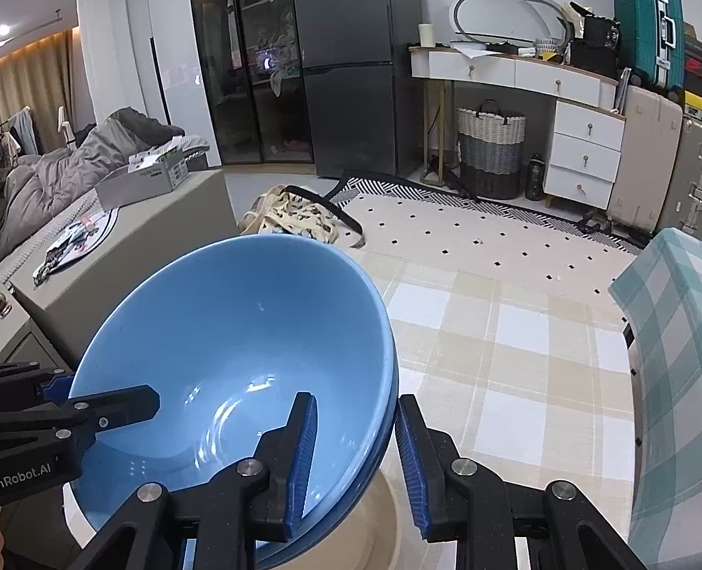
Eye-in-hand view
In this picture, how far from the camera is the point at column 285, row 256?
a. 10.8 cm
b. 28.9 cm
c. 47.2 cm
d. 17.7 cm
d
what's the real distance the point at column 207, row 303 to the point at column 299, row 55
a. 329.5 cm
b. 1026.8 cm
c. 186.7 cm
d. 581.7 cm
c
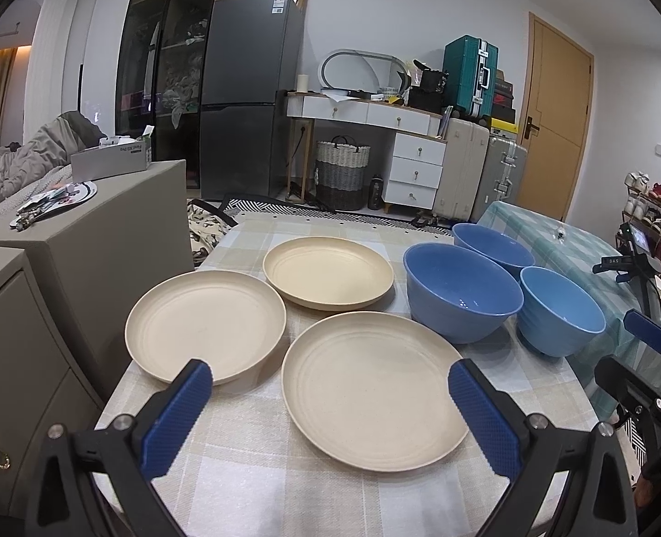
In this picture, how far from the camera is the point at column 322, row 92?
a. 285.0 cm
b. 146.4 cm
c. 75.2 cm
b
what's the real distance the point at column 108, row 168 to the point at column 345, row 92
a. 147.2 cm
b. 66.9 cm
c. 99.2 cm
a
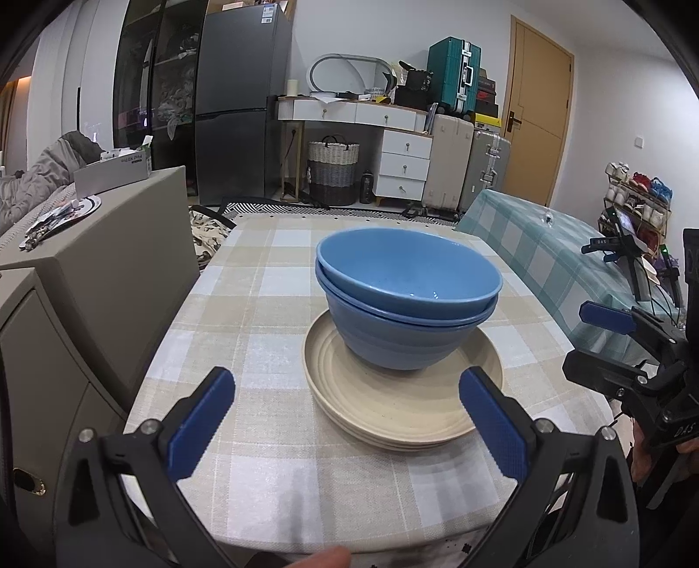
In this picture, how far from the camera is the point at column 236, row 277?
a. 20.5 cm
b. 38.6 cm
b
what's the real distance the point at column 332, row 393 to the point at column 335, row 403
(in centimetres)
1.0 cm.
